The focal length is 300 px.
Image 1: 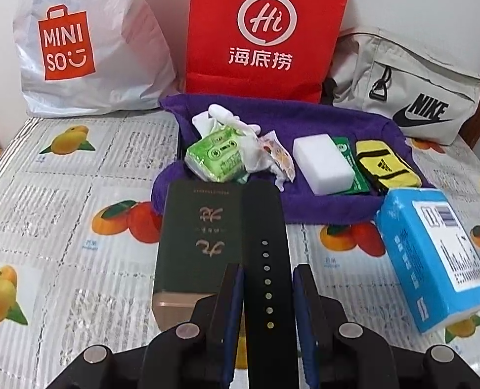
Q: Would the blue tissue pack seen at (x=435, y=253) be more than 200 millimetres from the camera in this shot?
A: Yes
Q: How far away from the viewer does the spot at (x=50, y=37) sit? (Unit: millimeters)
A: 304 millimetres from the camera.
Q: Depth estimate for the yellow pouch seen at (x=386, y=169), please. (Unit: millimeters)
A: It's 390 millimetres away.
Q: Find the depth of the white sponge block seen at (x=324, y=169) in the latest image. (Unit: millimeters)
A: 345 millimetres, roughly.
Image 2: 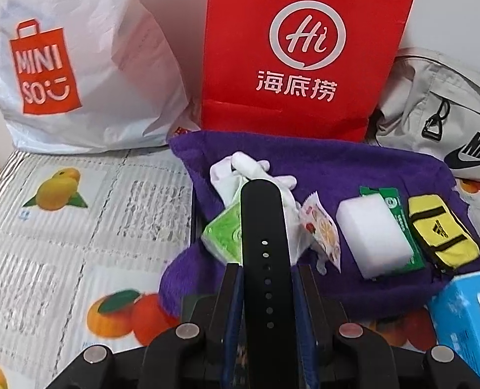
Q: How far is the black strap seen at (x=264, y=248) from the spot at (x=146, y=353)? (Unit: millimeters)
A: My estimate is 73 millimetres.
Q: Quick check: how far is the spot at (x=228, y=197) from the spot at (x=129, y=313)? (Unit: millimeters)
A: 137 millimetres or so.
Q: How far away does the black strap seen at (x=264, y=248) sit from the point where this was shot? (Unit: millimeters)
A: Estimated at 130 millimetres.
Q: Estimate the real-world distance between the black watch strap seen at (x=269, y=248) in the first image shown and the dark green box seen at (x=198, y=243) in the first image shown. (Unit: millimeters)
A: Around 105 millimetres, point to point.
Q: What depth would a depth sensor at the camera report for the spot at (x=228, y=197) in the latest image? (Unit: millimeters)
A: It's about 281 millimetres away.
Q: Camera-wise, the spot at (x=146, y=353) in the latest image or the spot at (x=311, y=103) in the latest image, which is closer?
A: Looks like the spot at (x=146, y=353) in the latest image.
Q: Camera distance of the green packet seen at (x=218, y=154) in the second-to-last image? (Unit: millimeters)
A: Somewhere near 327 millimetres.
